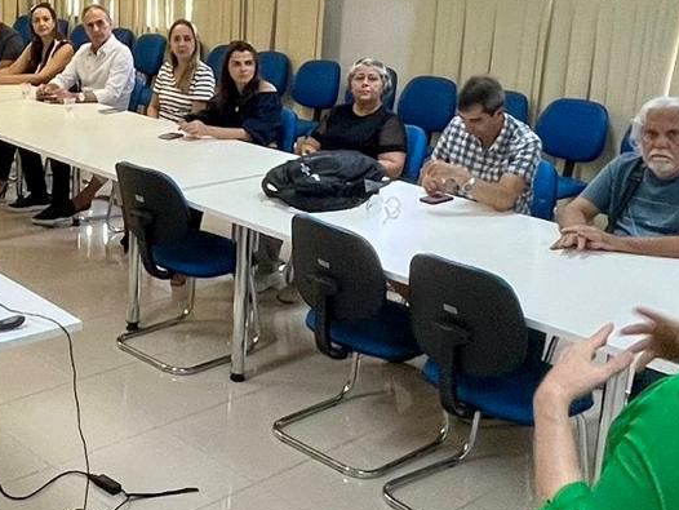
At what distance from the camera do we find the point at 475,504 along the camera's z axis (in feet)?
10.8

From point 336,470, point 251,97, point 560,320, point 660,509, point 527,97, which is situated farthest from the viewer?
point 527,97

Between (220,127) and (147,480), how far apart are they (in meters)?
2.47

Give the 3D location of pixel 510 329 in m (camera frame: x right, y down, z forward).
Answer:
(0.46, 0.20, 2.86)

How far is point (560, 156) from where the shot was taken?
6054 millimetres

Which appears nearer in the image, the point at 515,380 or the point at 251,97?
the point at 515,380

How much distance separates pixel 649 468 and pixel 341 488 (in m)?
2.27

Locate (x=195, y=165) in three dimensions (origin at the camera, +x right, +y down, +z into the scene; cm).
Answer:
(-65, -40, 445)

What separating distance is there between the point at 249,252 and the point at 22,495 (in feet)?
4.28

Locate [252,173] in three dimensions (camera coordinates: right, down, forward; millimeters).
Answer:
(-389, -361, 4395)

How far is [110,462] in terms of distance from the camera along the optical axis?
3.25m

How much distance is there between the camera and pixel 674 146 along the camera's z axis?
11.8 feet

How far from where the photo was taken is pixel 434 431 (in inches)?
147

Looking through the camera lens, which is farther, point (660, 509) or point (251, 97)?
point (251, 97)

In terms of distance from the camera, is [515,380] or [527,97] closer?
[515,380]

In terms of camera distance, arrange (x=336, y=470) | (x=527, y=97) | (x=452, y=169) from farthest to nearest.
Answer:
(x=527, y=97) → (x=452, y=169) → (x=336, y=470)

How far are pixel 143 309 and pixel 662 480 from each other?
12.1 feet

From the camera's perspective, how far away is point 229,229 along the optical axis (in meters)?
5.64

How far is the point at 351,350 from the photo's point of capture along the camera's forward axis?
341cm

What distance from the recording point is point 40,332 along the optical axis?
2542 mm

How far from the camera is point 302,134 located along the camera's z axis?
17.9 feet

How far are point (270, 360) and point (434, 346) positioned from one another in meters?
1.29

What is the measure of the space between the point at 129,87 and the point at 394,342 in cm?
318
